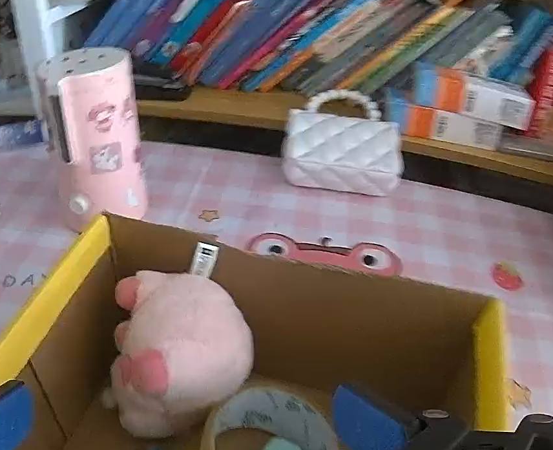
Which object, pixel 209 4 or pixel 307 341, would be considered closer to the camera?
pixel 307 341

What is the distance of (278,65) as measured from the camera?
1.981 ft

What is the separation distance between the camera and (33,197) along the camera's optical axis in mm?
485

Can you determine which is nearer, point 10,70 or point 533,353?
point 533,353

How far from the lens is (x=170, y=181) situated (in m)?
0.52

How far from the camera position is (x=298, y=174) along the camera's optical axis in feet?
1.67

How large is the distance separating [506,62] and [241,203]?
1.264ft

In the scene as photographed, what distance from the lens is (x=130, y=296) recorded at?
260 millimetres

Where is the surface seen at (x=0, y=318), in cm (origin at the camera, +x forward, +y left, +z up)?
(34.8, 22.6, -7.5)

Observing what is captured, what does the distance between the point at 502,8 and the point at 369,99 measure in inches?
9.01

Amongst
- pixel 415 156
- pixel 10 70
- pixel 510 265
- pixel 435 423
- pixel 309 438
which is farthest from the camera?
pixel 10 70

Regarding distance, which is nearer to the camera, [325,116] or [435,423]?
[435,423]

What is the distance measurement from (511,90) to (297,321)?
428 millimetres

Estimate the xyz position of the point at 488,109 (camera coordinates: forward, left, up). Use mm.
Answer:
(528, -257, 139)

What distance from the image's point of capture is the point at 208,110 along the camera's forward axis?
588mm

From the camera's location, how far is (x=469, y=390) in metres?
0.24

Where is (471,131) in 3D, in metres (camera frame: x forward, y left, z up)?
(0.551, -0.240, 0.115)

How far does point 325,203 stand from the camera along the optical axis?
509 mm

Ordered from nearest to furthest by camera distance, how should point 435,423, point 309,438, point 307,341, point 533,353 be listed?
point 435,423 → point 309,438 → point 307,341 → point 533,353

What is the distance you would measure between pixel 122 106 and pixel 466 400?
33.7 centimetres

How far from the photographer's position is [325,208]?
1.642 ft

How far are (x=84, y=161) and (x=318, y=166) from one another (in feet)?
0.76

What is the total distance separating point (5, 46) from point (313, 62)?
526 mm
